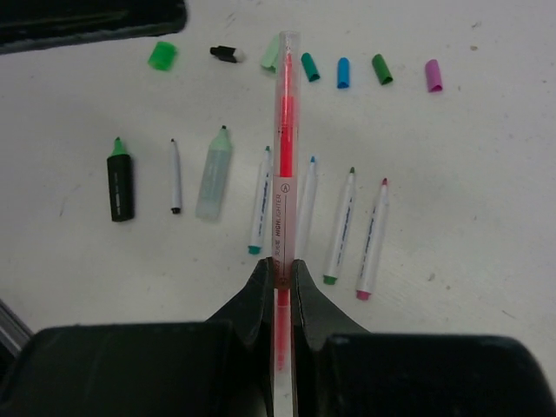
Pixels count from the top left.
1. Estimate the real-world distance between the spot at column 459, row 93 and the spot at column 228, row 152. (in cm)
23.6 cm
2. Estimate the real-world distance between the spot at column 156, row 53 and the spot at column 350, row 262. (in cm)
33.6 cm
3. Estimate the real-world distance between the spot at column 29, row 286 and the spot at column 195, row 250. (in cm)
20.3 cm
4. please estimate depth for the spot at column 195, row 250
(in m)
0.345 m
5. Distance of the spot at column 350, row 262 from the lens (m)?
0.310 m
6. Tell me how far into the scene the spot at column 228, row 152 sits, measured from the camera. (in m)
0.357 m
